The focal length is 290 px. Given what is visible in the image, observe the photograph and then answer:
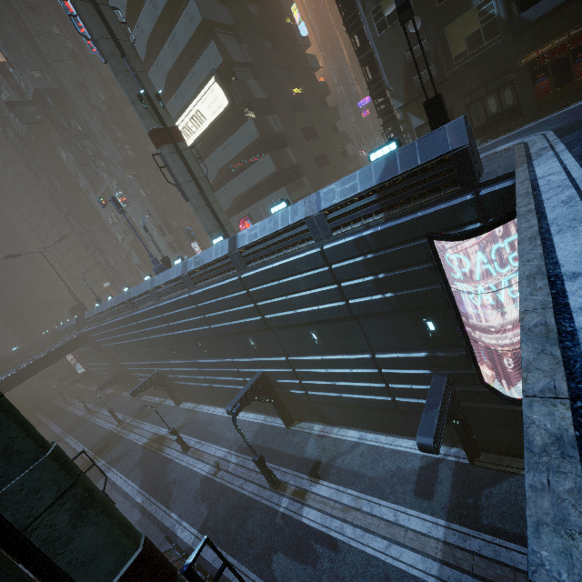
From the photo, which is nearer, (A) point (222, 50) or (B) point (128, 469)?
(A) point (222, 50)

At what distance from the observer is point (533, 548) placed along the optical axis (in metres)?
1.56

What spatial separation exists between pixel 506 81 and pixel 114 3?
3218 centimetres

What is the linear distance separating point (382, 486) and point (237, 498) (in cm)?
923

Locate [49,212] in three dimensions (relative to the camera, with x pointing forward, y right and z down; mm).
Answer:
(67188, -55745, -18162)

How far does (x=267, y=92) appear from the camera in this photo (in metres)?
26.4

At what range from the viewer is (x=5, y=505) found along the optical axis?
13.6 feet

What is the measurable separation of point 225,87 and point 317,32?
2939 centimetres

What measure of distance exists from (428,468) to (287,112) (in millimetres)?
30574

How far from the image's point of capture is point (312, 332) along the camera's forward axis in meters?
16.1

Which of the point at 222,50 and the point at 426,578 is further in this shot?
the point at 222,50

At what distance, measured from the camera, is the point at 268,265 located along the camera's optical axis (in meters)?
15.2

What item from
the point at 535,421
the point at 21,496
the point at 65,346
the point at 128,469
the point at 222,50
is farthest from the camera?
the point at 65,346

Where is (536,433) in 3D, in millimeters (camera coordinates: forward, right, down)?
(2037, 1722, 996)

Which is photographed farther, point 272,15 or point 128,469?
point 272,15

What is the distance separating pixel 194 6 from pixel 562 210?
2915cm

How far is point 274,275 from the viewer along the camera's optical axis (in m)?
15.3

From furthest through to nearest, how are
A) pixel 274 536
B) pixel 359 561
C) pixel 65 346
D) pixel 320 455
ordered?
1. pixel 65 346
2. pixel 320 455
3. pixel 274 536
4. pixel 359 561

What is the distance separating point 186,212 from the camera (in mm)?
49344

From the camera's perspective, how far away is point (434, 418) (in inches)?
428

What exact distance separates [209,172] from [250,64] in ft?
32.9

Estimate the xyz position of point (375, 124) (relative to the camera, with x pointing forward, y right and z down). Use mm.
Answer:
(53719, 15528, -30804)

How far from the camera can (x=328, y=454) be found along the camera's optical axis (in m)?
17.9
